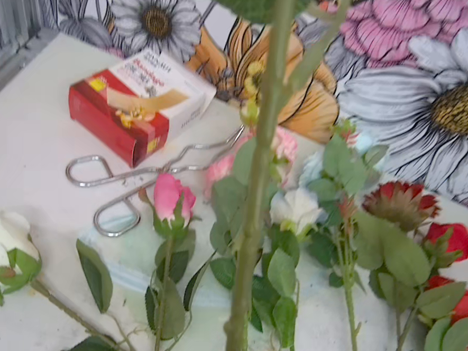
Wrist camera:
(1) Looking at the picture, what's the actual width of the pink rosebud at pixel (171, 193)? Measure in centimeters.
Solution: 4.3 cm.
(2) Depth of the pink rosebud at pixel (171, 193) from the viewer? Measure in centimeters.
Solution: 36.7 cm.
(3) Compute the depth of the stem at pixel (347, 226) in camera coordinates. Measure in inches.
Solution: 17.2 in.
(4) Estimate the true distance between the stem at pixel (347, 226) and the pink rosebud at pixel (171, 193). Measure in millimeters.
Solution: 219 mm.
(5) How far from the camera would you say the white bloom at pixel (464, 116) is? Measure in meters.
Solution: 0.498 m.
